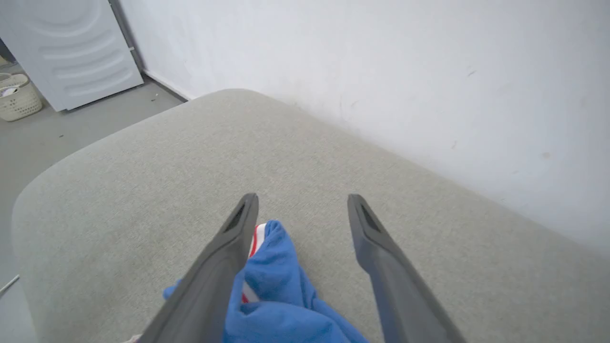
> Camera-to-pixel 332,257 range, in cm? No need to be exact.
Roughly 24 centimetres
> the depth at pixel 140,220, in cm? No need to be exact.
Roughly 29 centimetres
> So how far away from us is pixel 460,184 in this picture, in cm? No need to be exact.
Roughly 48 centimetres
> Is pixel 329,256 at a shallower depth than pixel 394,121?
Yes
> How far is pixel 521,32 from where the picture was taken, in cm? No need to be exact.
Roughly 30 centimetres
